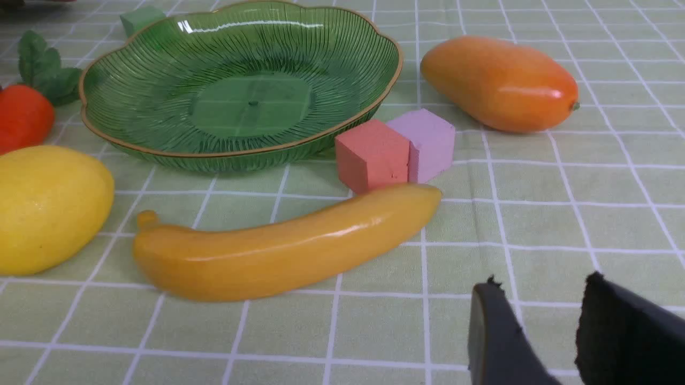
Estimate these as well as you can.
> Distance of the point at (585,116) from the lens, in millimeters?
That's 374 mm.
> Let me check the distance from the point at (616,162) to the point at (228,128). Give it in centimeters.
It comes to 28.5 cm.
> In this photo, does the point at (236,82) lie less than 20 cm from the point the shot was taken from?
no
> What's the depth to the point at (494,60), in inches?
About 13.2 in from the camera.
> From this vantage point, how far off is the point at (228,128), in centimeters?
I'd estimate 38.5 cm.
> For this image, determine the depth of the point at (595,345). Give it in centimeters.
I'd say 10.2 cm.
